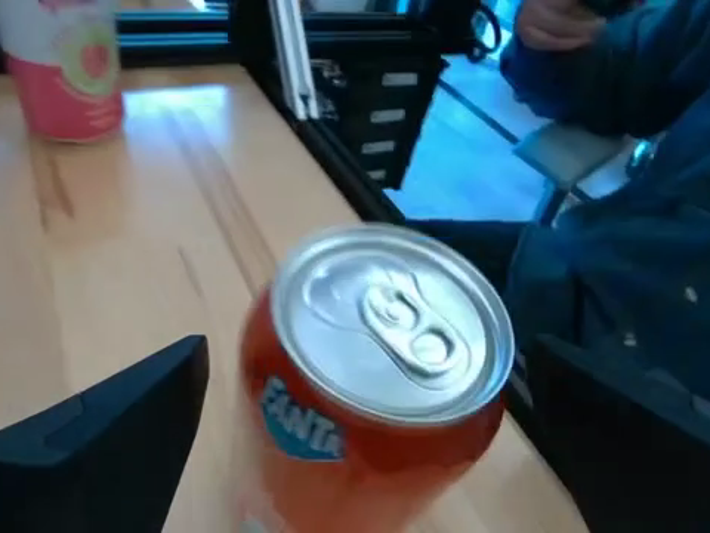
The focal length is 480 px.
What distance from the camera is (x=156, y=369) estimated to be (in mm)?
83

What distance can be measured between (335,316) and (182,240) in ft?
0.641

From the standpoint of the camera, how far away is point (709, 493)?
6.5 cm

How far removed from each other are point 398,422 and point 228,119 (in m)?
0.337

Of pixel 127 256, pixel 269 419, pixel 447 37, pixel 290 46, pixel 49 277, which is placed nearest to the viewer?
pixel 269 419

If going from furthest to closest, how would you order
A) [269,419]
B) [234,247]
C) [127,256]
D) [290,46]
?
[290,46], [234,247], [127,256], [269,419]

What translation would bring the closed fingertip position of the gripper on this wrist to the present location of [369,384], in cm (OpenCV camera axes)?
(0.2, 0.3, -1.4)

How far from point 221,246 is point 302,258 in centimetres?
17.6

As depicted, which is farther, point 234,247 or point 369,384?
point 234,247

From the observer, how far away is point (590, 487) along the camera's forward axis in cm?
8.7

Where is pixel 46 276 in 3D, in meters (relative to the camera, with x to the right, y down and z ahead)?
(-0.159, 0.005, 0.233)

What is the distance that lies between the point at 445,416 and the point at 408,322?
0.072 feet

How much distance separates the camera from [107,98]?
0.982 ft

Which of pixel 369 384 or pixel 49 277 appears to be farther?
pixel 49 277

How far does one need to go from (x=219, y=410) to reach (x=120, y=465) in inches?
5.81

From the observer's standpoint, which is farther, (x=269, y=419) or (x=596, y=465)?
(x=269, y=419)

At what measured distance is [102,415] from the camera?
65 mm

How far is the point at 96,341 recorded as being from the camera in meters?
0.215

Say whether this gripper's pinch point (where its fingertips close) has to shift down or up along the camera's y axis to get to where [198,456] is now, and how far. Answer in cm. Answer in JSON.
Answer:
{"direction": "down", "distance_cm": 5.8}

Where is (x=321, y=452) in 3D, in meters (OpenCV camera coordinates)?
(-0.007, 0.040, 0.103)

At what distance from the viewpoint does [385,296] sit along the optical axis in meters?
0.112

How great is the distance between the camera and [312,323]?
0.337 feet

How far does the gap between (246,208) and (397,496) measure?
231 mm

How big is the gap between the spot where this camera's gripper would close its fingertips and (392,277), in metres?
0.021

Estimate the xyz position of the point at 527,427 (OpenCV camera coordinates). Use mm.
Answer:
(84, 79, 240)

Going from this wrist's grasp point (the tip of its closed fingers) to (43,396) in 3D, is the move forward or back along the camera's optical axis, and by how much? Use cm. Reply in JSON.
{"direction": "forward", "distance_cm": 8.2}

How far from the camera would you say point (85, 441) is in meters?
0.058
